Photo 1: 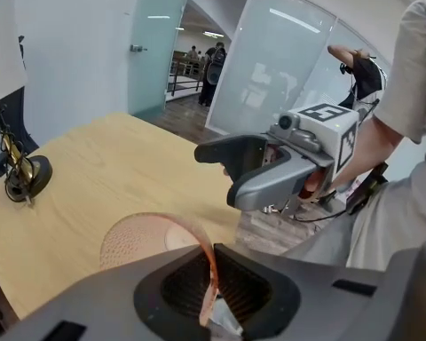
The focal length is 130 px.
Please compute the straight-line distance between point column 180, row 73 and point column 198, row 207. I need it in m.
3.75

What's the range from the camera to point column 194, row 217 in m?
0.26

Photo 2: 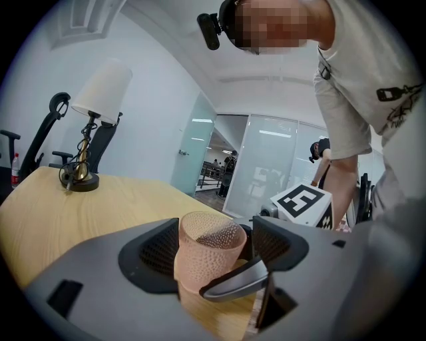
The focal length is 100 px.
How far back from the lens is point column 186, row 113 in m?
1.70

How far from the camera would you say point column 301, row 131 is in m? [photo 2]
1.62

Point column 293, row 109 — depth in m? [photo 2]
1.68

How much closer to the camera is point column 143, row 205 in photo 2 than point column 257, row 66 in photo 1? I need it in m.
1.28

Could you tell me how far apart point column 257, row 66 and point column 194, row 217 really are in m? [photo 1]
2.06

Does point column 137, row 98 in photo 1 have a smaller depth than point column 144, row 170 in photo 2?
no

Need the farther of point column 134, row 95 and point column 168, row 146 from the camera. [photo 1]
point column 134, row 95

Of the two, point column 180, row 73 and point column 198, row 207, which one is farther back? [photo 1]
point column 180, row 73

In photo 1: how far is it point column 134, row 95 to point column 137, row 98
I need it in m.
0.08

